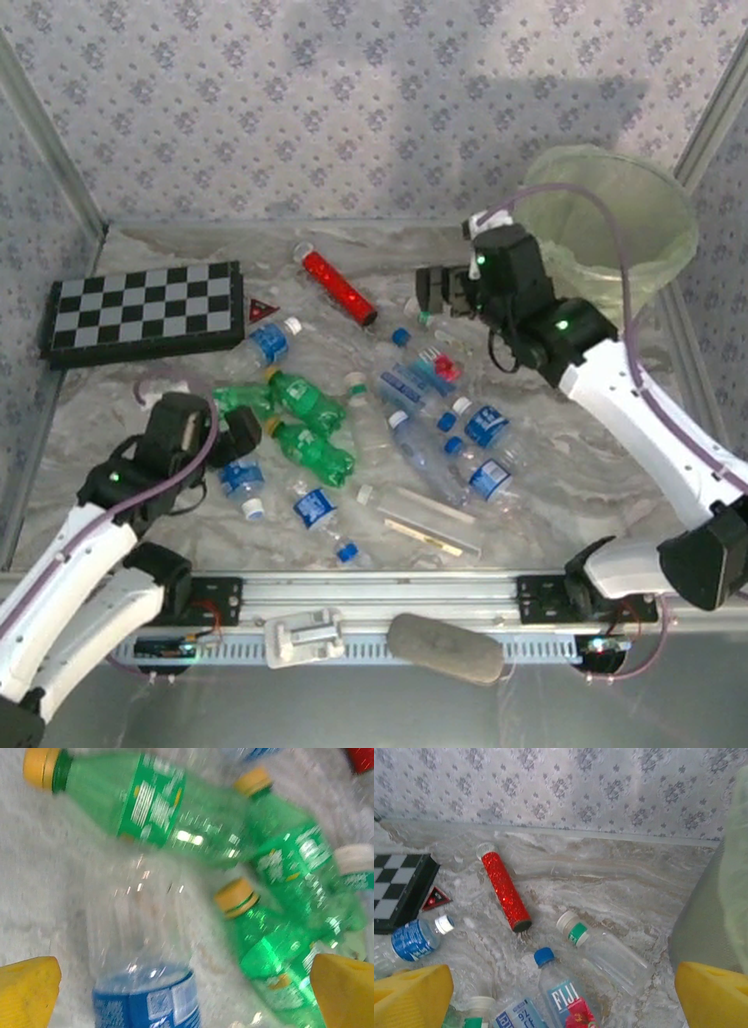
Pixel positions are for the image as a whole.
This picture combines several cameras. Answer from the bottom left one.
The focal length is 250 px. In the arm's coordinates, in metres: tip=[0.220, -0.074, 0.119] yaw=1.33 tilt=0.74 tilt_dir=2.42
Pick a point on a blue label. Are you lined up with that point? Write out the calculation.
Blue label: at (146, 1002)
Going straight down, the gripper lands at: (129, 946)
Error right in the image ~ -0.003 m
Error up in the image ~ -0.022 m
Image right, in the arm's axes = (cos(yaw), sin(yaw)) = (cos(1.33), sin(1.33)) = (0.238, 0.971)
Image up, in the arm's axes = (-sin(yaw), cos(yaw)) = (-0.971, 0.238)
Move = error right * image right + error up * image up = -0.003 * (0.238, 0.971) + (-0.022) * (-0.971, 0.238) = (0.021, -0.008) m
New position = tip + move = (0.220, -0.074) + (0.021, -0.008) = (0.241, -0.082) m
Distance to move = sqrt(0.021**2 + (-0.008)**2) = 0.022 m
Lined up (within 0.02 m)? 0.022 >= 0.02, so no
